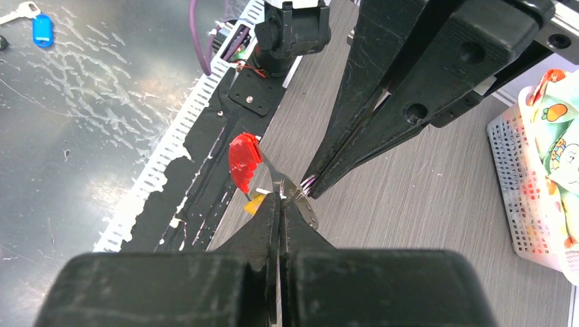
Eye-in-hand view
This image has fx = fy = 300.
[request] the depth at the spot at (285, 167), in centimetres?
[reply] 47.6
[request] Estimate how far from the lens the spot at (481, 40) is. Use centimetres.
[reply] 8.8
[request] From this vantage point, how far off is the spot at (82, 19), in centimetres?
[reply] 42.9
[request] What's the camera's distance to the spot at (153, 223), in centimetres?
[reply] 40.2
[request] Which has more distance from the camera: the spot at (196, 52) or the spot at (482, 272)?
[reply] spot at (482, 272)
[request] Looking at this photo, what's the depth of the spot at (489, 262), in centimetres?
[reply] 55.7
[request] Compute the norm of the vector from the spot at (489, 262) to the spot at (482, 272). Use centimetres.
[reply] 2.7
